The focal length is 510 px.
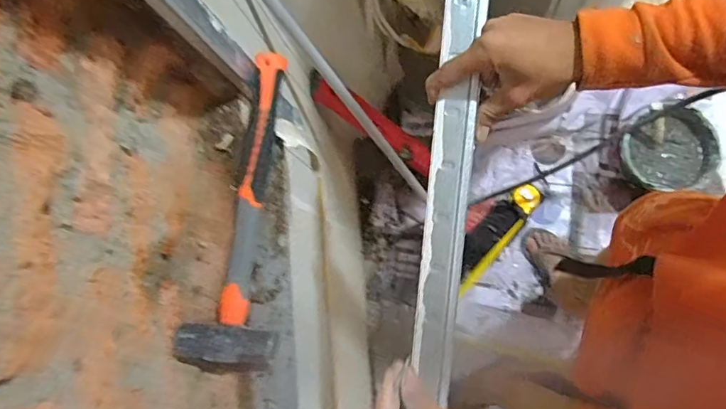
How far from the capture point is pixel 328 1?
3.646ft

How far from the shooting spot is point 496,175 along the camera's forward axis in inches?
53.96

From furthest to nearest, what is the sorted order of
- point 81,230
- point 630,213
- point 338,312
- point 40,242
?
point 338,312 → point 630,213 → point 81,230 → point 40,242

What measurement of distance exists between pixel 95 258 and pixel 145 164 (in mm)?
134

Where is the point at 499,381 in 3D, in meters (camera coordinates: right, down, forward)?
(0.373, 0.478, 1.336)

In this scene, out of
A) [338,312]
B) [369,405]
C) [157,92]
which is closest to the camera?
[157,92]

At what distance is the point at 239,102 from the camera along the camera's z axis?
2.189 feet

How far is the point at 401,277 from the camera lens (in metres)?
1.399

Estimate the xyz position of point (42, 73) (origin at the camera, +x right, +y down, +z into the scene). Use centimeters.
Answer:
(-25.0, -10.5, 45.3)

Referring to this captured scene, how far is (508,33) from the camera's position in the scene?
0.415 m

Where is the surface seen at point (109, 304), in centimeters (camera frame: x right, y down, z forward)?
(-21.3, 8.6, 48.3)

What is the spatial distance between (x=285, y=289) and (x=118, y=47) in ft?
0.985

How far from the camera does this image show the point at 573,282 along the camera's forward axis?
127.0 centimetres

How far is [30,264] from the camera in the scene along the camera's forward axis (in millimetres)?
406

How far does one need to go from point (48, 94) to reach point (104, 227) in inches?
4.61

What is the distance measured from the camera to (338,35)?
1172 mm

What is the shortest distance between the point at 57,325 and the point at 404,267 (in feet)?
3.412

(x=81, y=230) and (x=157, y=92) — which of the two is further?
(x=157, y=92)

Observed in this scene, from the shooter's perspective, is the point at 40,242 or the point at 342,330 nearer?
the point at 40,242

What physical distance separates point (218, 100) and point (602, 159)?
3.550 ft

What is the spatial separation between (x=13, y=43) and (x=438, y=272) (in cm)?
38.4

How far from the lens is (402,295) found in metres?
1.387

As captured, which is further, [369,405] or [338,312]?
[338,312]
